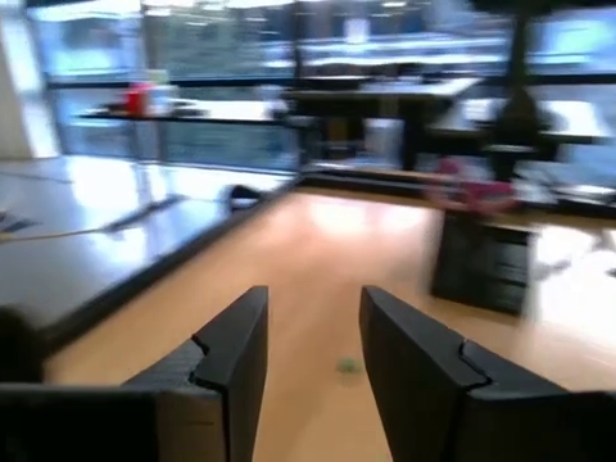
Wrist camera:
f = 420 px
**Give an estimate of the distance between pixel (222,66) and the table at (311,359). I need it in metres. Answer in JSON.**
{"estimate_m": 3.585}

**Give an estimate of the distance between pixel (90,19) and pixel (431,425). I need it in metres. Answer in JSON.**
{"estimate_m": 4.729}

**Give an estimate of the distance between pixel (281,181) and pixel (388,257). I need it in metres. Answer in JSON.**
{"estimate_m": 0.312}

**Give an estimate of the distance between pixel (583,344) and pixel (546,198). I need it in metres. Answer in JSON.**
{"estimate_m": 0.364}

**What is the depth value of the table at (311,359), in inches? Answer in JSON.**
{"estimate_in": 14.1}

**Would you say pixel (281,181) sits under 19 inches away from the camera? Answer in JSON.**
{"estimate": false}

